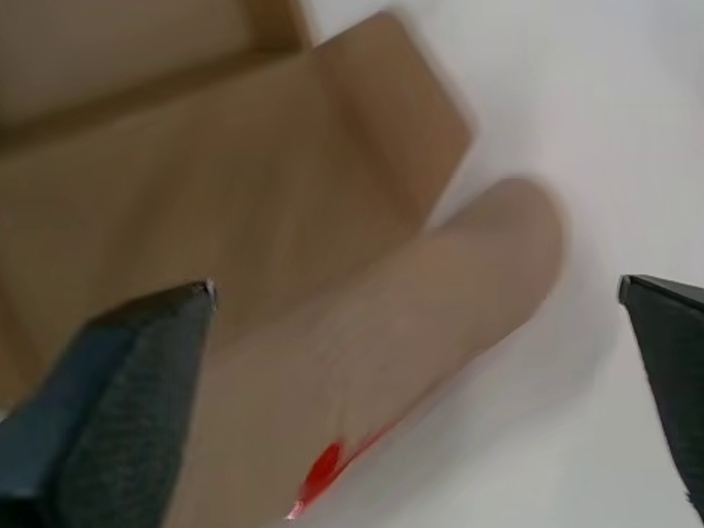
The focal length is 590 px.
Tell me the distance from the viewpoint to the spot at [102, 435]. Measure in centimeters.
6.4 centimeters.
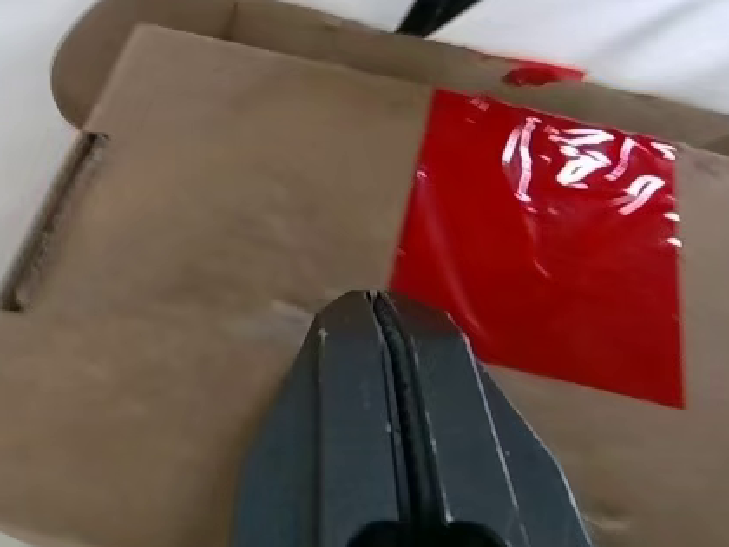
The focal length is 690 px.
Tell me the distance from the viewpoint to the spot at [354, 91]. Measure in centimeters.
12.4 centimeters.
